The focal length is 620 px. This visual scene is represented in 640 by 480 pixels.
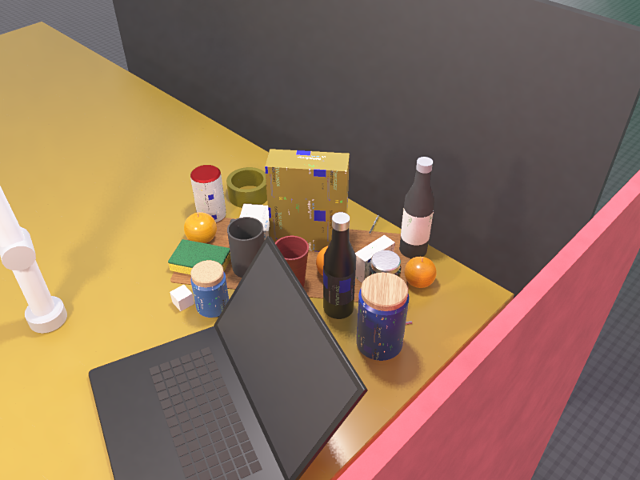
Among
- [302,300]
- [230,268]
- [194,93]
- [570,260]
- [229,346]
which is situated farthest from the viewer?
[194,93]

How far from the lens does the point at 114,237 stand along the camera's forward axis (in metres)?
1.380

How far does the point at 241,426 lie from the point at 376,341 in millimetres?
270

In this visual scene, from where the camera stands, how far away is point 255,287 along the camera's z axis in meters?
1.094

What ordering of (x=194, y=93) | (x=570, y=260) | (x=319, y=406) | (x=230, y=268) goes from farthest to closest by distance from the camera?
(x=194, y=93)
(x=230, y=268)
(x=319, y=406)
(x=570, y=260)

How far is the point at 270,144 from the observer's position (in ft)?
7.020

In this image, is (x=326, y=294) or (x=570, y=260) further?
(x=326, y=294)

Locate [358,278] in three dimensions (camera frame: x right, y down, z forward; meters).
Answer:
(0.079, 0.078, 1.271)

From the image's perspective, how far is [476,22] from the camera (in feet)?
4.412

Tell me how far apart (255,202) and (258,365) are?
49.9 centimetres

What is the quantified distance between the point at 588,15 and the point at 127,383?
108.4cm

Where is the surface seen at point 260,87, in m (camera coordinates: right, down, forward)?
(-0.194, -0.495, 2.016)

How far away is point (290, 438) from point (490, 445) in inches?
11.76

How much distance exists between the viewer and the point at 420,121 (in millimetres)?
1600

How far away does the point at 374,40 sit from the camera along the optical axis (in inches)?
62.03

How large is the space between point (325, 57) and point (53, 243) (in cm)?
87.4

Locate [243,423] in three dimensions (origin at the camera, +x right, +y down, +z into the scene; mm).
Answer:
(-126, 302, 1022)

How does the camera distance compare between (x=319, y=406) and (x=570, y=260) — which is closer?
(x=570, y=260)

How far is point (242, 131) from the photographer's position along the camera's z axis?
2.225 metres

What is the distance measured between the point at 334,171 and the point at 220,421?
500mm

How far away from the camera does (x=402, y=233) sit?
1306 mm

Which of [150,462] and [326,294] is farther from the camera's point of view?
[326,294]

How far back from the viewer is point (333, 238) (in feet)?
3.567
